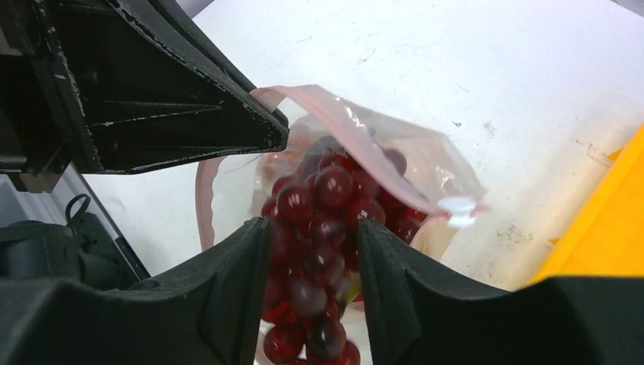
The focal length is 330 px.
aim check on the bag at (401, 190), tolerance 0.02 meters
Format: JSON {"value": false}
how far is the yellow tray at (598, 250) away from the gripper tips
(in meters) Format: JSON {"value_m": 0.37}
